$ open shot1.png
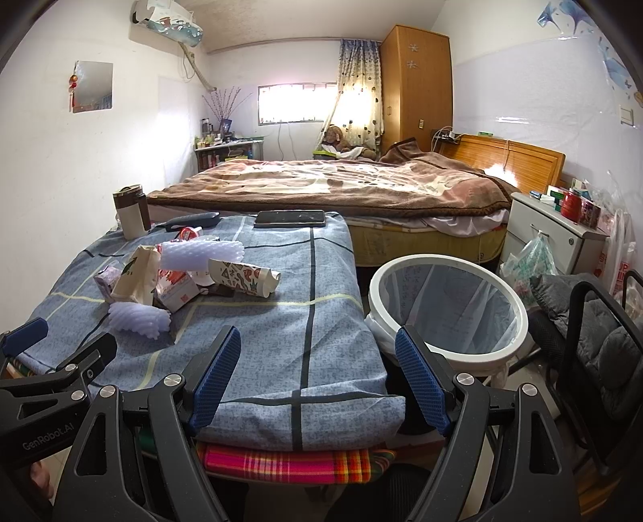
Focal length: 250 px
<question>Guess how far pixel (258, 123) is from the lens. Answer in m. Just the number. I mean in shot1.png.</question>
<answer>2.63</answer>
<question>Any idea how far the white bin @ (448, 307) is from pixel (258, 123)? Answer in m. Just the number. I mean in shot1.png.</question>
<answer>3.04</answer>
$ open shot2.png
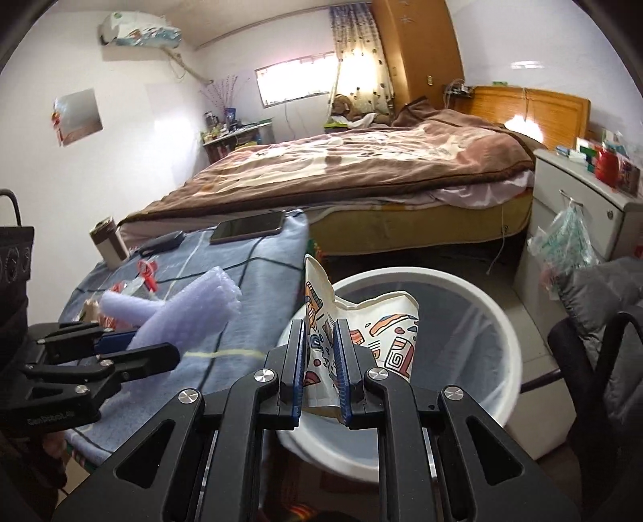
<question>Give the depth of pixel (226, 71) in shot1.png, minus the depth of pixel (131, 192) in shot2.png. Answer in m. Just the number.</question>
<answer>0.78</answer>
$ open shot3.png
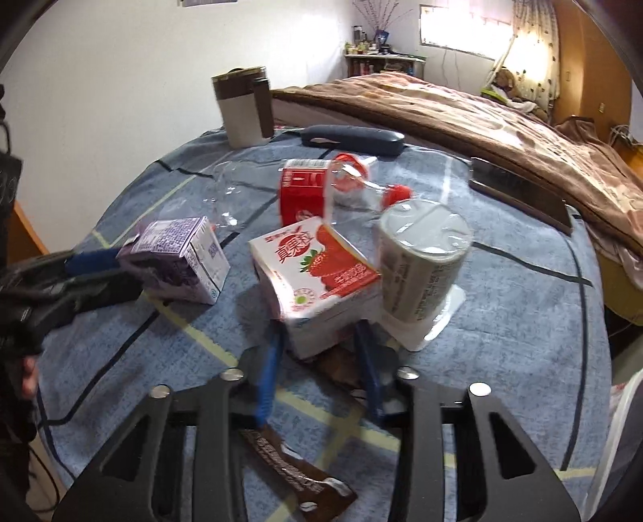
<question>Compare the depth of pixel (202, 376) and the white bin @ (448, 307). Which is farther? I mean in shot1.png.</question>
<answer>white bin @ (448, 307)</answer>
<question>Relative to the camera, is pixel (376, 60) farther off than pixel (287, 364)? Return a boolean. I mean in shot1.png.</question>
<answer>True</answer>
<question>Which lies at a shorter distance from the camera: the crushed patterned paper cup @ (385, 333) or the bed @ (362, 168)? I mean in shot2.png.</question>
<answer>crushed patterned paper cup</answer>
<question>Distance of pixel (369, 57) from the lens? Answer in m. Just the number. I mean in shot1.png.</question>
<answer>2.09</answer>
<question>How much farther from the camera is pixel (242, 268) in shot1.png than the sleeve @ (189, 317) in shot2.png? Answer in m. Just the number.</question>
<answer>0.16</answer>
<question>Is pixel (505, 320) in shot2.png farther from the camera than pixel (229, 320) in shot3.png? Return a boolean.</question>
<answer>True</answer>
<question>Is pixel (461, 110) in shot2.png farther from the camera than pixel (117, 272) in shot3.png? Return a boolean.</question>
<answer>True</answer>
